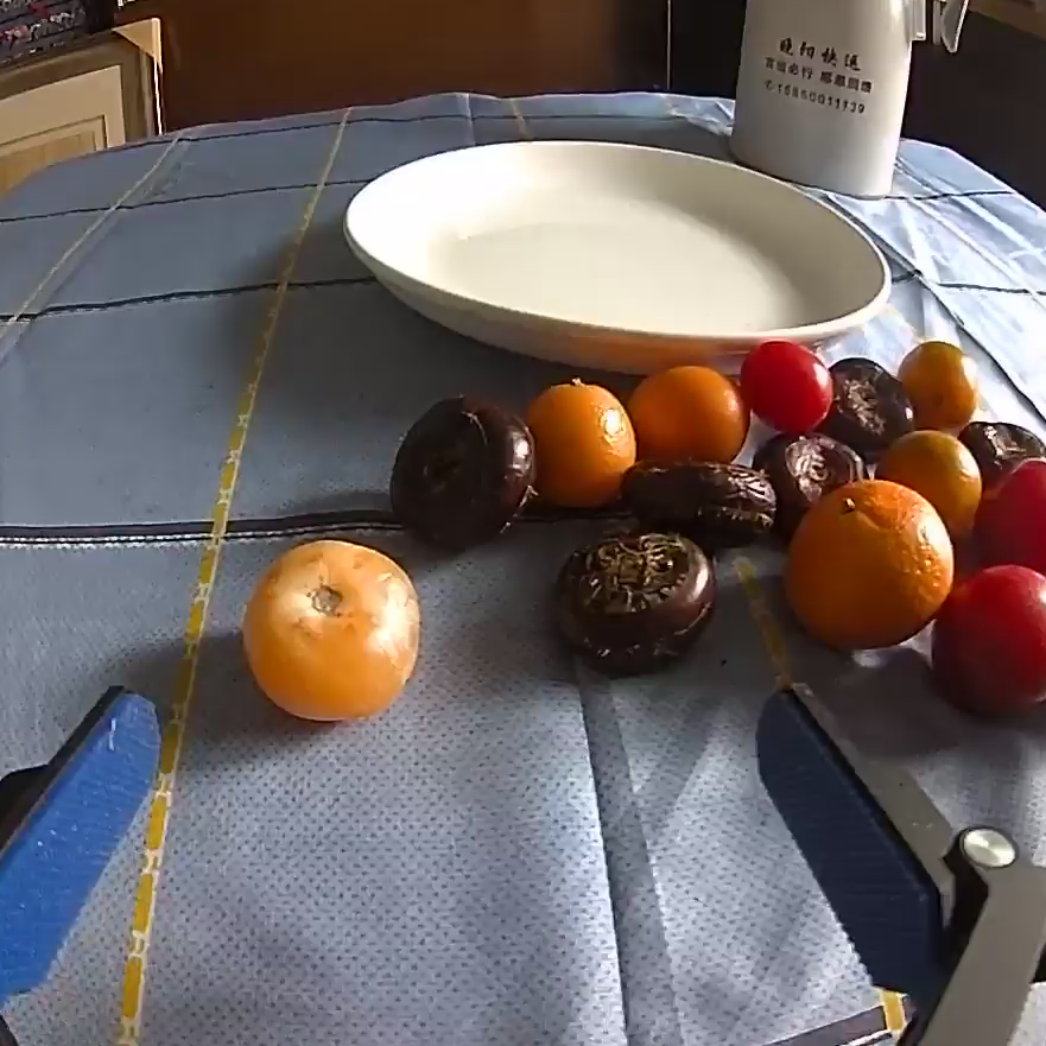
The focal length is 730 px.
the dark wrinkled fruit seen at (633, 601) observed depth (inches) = 6.7
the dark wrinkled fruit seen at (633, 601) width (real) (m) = 0.041
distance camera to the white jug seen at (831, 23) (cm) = 39.2
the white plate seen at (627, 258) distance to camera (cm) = 35.1
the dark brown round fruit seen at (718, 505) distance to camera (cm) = 18.6
